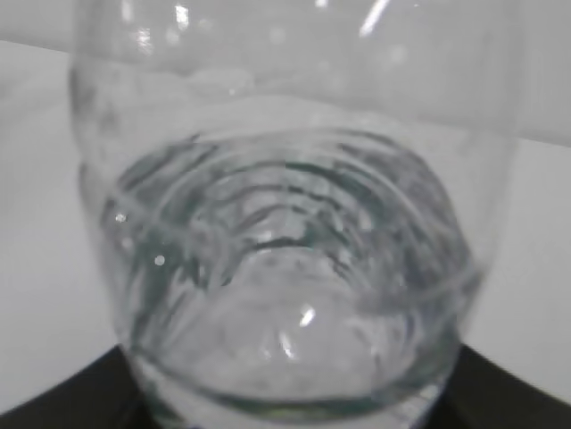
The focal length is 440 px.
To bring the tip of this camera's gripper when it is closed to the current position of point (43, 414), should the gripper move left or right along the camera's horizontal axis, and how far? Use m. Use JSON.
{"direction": "left", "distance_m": 0.033}

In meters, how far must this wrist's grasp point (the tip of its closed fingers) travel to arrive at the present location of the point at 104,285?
0.19

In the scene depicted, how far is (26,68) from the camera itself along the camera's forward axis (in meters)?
0.56

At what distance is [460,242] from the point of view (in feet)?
1.05

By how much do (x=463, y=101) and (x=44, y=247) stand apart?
39.0 centimetres

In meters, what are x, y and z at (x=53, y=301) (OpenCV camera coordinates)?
(-0.140, 0.062, 0.265)

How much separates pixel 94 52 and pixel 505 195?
1.436 ft

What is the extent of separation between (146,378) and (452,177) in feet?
1.18

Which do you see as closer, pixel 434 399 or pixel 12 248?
pixel 434 399

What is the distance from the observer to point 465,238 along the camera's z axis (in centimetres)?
32.5

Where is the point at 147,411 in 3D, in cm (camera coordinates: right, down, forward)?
(-2.2, 3.3, 6.8)

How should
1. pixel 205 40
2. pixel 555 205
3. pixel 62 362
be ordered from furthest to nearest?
pixel 205 40, pixel 555 205, pixel 62 362

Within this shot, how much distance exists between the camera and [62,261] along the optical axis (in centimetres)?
29.2

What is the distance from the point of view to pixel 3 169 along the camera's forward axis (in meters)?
0.38

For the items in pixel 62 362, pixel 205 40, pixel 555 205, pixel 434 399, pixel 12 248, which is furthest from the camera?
pixel 205 40

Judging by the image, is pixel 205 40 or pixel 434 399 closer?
pixel 434 399

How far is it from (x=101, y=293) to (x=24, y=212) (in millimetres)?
113

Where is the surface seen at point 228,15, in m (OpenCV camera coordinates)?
(-0.058, -0.180, 0.434)

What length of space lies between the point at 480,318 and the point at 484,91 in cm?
25.7

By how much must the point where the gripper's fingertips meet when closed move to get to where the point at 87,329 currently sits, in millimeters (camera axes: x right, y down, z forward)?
(-112, 49, 129)

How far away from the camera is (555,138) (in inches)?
18.16

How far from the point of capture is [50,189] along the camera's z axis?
35.6 centimetres

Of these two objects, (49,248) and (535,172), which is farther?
(535,172)

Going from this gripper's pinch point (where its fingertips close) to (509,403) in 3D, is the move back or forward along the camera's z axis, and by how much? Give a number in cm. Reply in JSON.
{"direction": "back", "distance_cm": 5.8}

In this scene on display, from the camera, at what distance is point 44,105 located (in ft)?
1.56

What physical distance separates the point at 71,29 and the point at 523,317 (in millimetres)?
607

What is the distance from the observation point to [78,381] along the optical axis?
0.07 meters
